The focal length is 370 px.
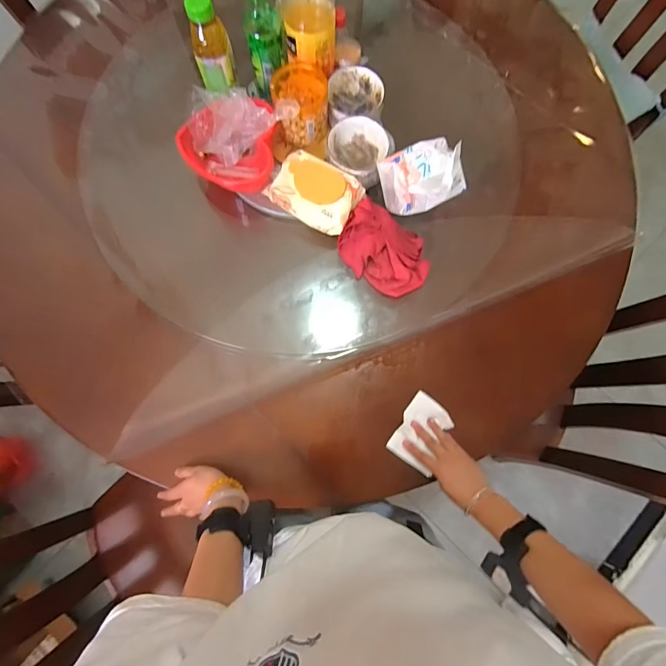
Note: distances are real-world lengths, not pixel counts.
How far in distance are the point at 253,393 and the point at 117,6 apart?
896 millimetres

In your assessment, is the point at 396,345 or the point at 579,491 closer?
the point at 396,345

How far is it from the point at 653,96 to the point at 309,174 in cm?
121.4

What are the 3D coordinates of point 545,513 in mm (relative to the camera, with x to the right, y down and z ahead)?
(781, 662, 1375)

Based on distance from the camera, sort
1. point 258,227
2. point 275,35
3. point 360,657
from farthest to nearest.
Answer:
point 258,227 → point 275,35 → point 360,657

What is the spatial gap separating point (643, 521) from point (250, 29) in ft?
5.85

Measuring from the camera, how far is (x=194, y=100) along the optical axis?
0.64 m

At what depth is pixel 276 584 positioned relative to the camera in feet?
1.13

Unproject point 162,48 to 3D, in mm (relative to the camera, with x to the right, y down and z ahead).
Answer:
(-356, -594, 784)

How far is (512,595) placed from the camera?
1.563 feet

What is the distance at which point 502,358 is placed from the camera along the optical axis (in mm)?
692

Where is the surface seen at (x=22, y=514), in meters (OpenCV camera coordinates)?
(-1.047, 0.614, 1.264)

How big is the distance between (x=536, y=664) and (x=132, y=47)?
109.6 centimetres

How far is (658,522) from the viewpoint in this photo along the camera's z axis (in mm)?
1253

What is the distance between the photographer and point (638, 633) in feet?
1.02

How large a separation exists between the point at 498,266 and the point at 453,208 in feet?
0.48

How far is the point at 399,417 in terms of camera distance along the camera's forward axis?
65.5 cm

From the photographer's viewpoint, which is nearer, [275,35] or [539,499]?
[275,35]

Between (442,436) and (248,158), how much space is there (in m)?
0.62

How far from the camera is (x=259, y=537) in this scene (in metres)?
0.51

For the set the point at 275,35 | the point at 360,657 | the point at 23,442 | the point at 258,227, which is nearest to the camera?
the point at 360,657

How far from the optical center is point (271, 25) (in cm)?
63.8

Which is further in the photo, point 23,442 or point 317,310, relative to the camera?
point 23,442
